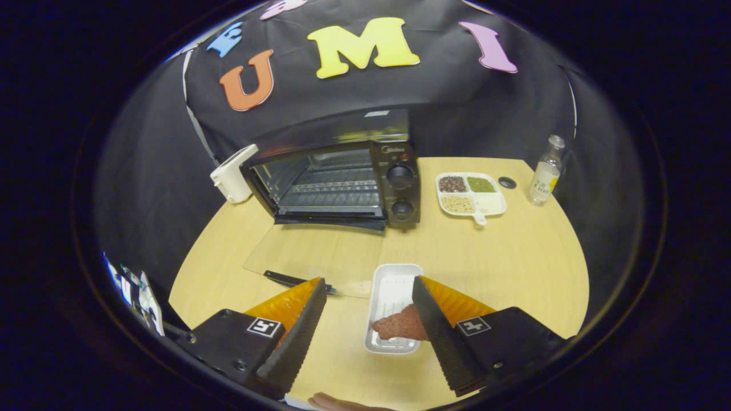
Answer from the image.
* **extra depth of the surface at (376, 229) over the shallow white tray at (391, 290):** 8.9 centimeters
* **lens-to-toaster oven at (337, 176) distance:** 47.7 centimeters
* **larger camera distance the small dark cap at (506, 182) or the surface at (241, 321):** the small dark cap at (506, 182)
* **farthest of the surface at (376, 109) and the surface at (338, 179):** the surface at (376, 109)
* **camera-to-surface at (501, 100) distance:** 40.2 centimeters
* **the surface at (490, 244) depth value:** 29.1 centimeters
